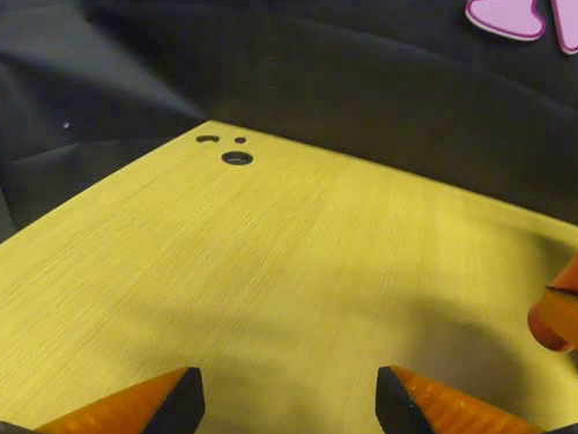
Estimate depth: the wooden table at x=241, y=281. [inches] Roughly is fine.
15
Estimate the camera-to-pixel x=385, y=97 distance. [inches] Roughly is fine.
22
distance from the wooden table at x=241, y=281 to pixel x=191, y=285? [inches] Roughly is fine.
2
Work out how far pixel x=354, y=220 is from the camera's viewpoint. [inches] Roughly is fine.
21
